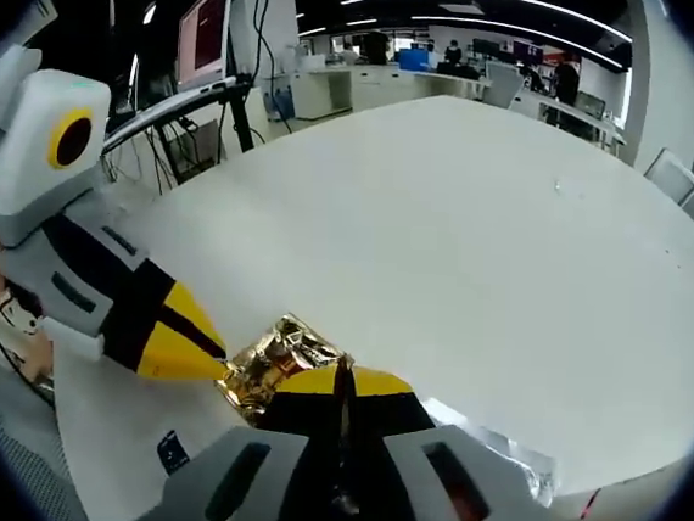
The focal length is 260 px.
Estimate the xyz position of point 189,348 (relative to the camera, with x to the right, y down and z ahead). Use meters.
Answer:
(-0.074, 0.042, 0.100)

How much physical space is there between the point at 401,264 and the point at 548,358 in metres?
0.122

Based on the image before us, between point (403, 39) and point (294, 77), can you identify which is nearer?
point (294, 77)

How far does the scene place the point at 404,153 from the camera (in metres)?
0.328

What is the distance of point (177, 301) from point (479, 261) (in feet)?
0.657

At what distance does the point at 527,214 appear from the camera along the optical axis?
0.702 feet

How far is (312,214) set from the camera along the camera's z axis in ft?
0.767

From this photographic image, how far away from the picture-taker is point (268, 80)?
119.14 inches

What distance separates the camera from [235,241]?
0.706 ft

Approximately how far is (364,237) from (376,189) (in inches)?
3.15

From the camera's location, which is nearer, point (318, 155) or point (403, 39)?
point (318, 155)

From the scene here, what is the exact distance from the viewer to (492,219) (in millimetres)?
210

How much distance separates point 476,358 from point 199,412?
159 mm

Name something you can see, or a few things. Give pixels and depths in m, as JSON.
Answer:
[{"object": "silver sachet", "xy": [502, 448], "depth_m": 0.083}, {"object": "gold sachet", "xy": [267, 363], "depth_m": 0.132}]

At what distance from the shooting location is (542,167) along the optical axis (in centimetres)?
30.1

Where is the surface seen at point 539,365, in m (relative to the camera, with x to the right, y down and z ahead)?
(0.114, 0.063, 0.111)

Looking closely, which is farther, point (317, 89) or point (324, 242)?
point (317, 89)

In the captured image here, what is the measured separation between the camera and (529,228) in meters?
0.199
